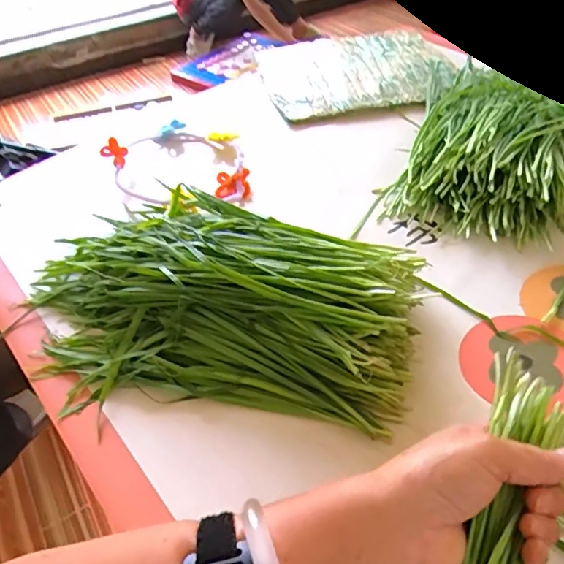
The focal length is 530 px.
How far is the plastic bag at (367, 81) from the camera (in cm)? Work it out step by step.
Endpoints: (265, 88), (450, 60)
Physical size ≈ 27.9 cm
Size in the image = √((450 - 265)² + (88 - 60)²) = 187 px
Depth = focal length × physical size / size in the image = 530 × 27.9 / 187 = 79.1 cm
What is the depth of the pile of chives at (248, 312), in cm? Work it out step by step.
Endpoints: (26, 304), (412, 327)
Physical size ≈ 31.7 cm
Size in the image = √((412 - 26)² + (327 - 304)²) = 387 px
Depth = focal length × physical size / size in the image = 530 × 31.7 / 387 = 43.4 cm
